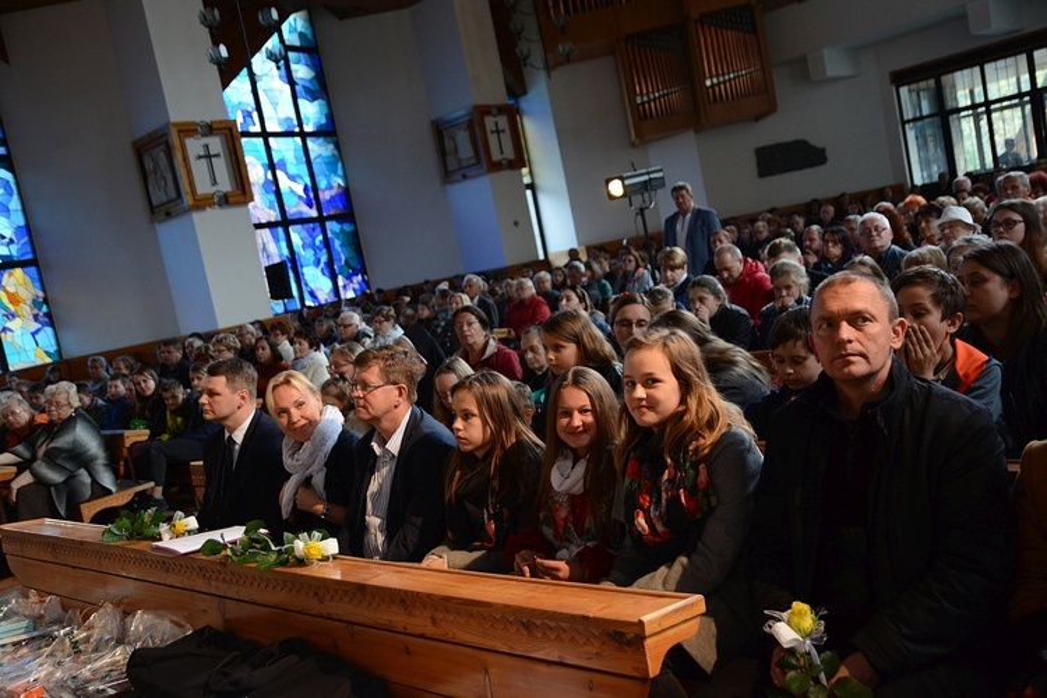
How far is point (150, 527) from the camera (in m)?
3.56
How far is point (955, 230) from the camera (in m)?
5.73
